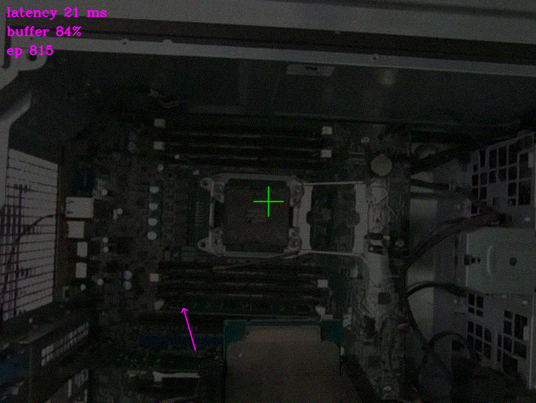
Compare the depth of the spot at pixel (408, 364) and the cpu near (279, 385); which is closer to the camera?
The cpu near (279, 385).

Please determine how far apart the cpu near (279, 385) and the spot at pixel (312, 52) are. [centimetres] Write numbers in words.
Seventeen centimetres.

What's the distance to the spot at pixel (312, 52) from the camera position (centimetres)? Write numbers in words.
Twenty-three centimetres.

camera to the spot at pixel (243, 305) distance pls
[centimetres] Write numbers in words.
Thirty-six centimetres.

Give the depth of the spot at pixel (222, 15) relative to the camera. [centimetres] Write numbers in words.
Forty centimetres.

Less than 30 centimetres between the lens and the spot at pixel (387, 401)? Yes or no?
Yes.

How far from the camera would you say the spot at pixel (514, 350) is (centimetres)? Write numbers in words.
Thirty-one centimetres.

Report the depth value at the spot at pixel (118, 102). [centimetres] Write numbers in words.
Thirty-four centimetres.

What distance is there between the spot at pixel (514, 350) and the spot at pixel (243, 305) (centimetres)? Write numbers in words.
Twenty-two centimetres.

